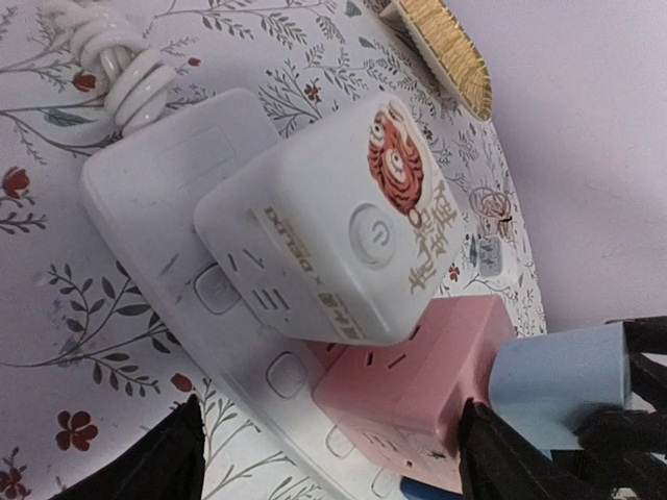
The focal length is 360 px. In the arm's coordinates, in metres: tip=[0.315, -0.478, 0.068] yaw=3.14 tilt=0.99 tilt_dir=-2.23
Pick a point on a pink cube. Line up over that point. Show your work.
Pink cube: at (394, 398)
Going straight down, the gripper lands at: (267, 408)
Error right in the picture ≈ 0.021 m
Error up in the picture ≈ 0.006 m
Picture right, in the arm's axes = (cos(yaw), sin(yaw)) = (cos(3.14), sin(3.14)) = (-1.000, 0.002)
Picture up, in the arm's axes = (-sin(yaw), cos(yaw)) = (-0.002, -1.000)
Move = error right · picture right + error up · picture up = 0.021 · (-1.000, 0.002) + 0.006 · (-0.002, -1.000) = (-0.021, -0.006) m
Goal = tip + move = (0.315, -0.478) + (-0.021, -0.006) = (0.294, -0.484) m
Length of the move = √((-0.021)² + (-0.006)²) = 0.022 m
Already lined up (within 0.02 m)? 0.022 ≥ 0.02, so no
